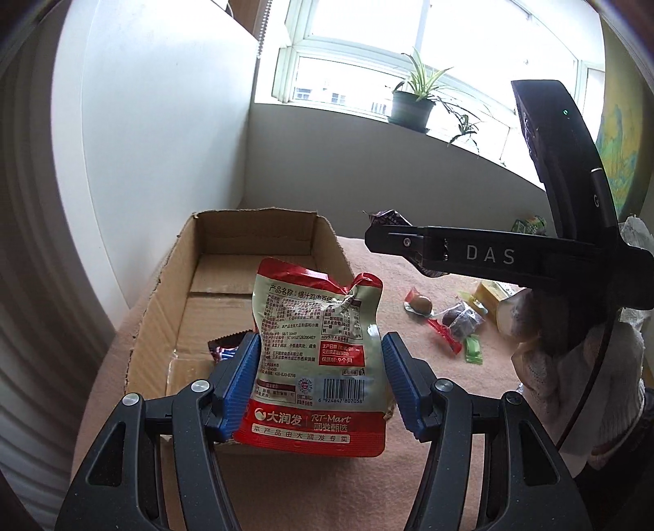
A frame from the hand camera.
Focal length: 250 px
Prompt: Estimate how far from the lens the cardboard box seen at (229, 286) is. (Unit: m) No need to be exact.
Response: Maybe 0.27 metres.

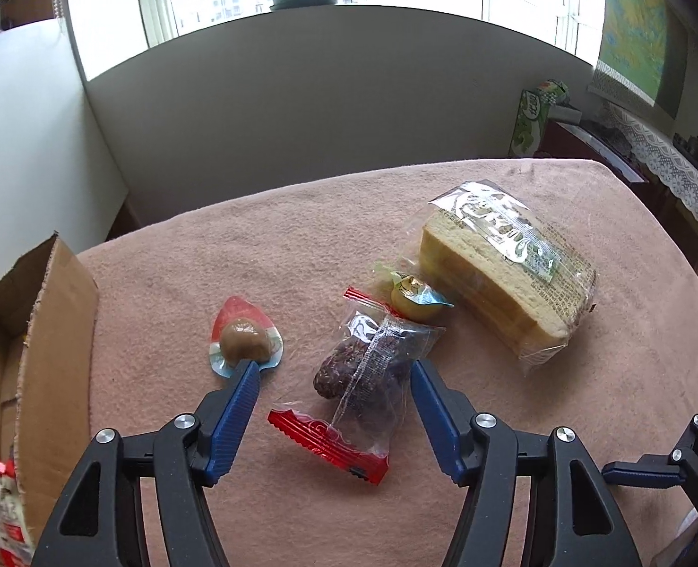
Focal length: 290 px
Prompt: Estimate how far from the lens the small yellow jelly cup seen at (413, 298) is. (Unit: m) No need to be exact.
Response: Maybe 0.14 metres.

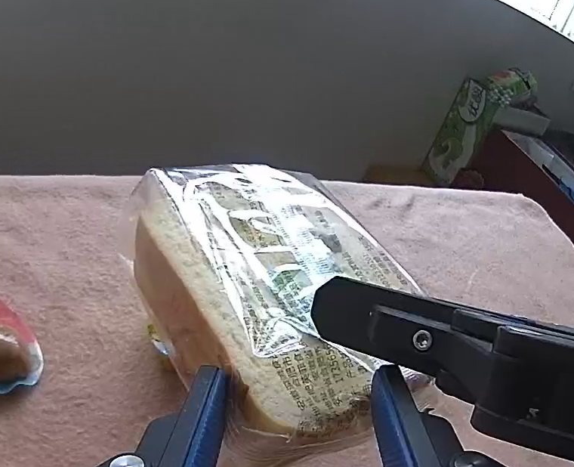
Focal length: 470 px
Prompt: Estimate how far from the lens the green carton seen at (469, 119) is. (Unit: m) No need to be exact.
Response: Maybe 0.89 metres.

